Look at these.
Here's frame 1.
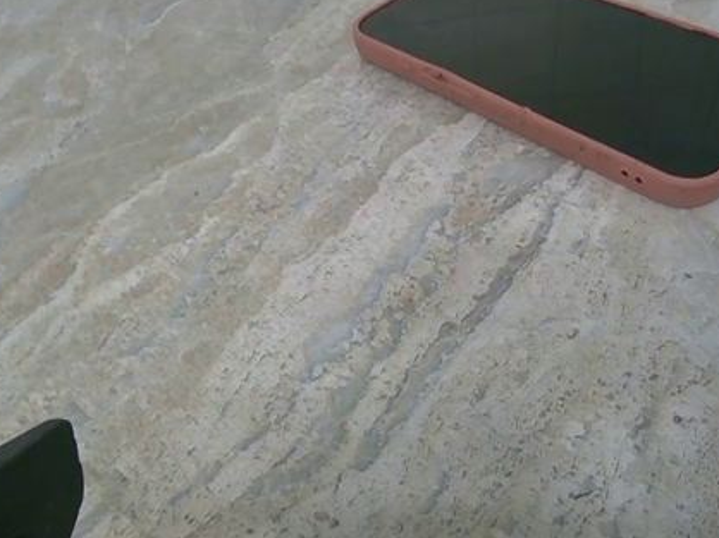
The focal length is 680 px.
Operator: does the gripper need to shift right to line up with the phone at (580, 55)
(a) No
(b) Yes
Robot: (b)
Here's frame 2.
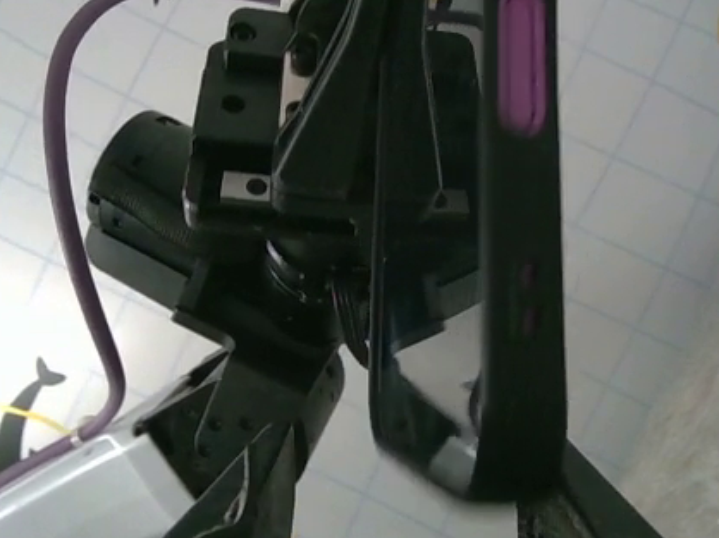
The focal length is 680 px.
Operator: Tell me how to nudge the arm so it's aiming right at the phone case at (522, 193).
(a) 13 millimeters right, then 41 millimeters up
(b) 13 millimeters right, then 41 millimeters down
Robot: (a)
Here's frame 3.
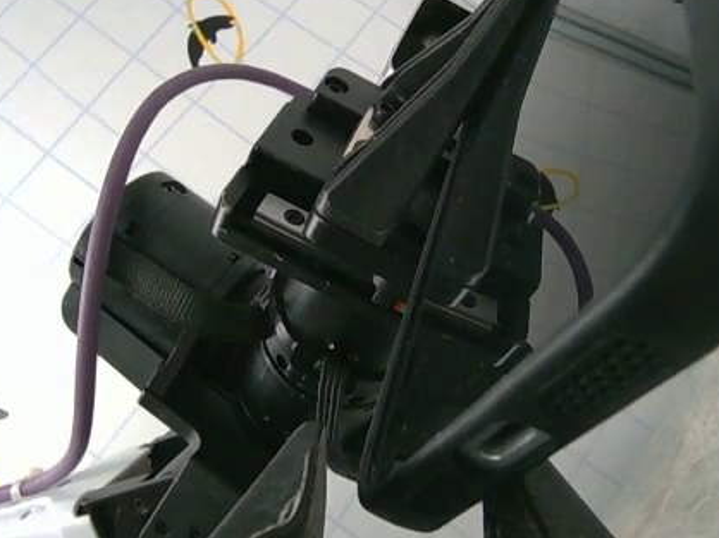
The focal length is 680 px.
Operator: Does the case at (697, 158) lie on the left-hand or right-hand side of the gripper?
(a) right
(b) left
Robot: (a)
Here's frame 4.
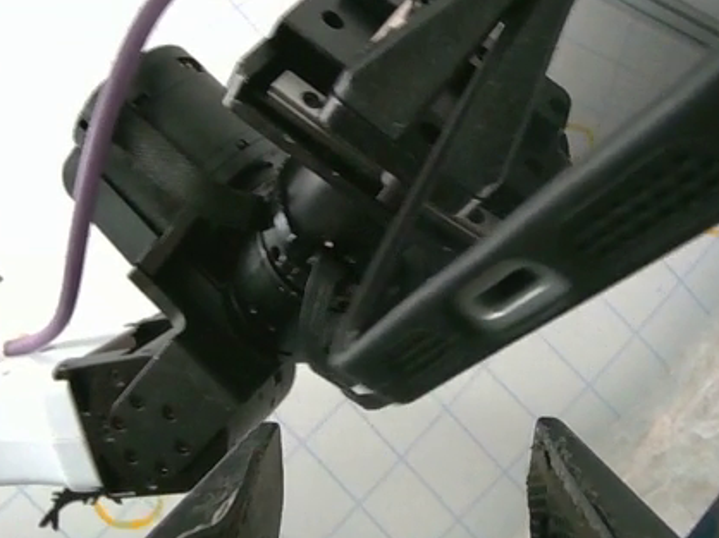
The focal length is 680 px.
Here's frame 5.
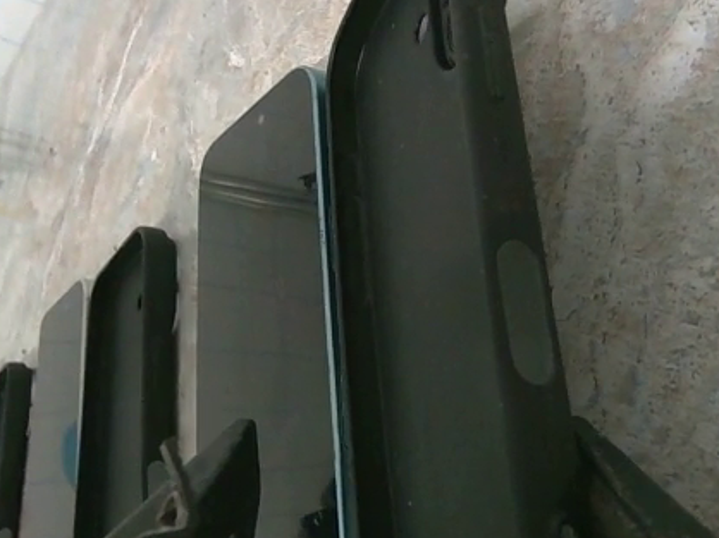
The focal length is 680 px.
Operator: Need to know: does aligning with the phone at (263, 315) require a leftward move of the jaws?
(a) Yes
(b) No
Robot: (a)
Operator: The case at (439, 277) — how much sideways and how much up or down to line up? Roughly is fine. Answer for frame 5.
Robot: 6 millimeters right, then 6 millimeters up.
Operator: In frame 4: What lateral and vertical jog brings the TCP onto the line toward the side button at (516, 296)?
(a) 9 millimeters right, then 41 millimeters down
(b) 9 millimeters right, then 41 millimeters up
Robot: (b)
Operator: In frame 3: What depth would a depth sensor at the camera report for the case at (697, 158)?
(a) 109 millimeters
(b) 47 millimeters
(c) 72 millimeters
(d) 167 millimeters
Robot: (b)
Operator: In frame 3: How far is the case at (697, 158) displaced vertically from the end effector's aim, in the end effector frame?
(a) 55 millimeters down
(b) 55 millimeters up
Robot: (b)
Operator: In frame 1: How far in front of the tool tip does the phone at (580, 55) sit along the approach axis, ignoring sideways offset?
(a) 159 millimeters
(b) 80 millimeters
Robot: (a)
